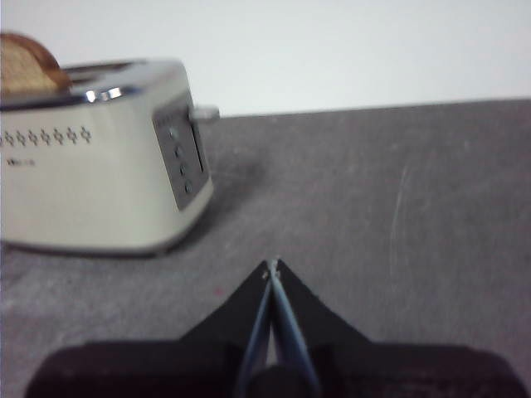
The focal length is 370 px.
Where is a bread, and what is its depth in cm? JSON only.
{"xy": [25, 66], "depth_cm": 33.3}
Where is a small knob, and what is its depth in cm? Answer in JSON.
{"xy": [207, 114], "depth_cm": 39.0}
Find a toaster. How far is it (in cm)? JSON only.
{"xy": [91, 158], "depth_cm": 33.3}
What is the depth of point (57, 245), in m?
0.404
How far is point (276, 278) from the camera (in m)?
0.113
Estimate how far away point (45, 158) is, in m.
0.342
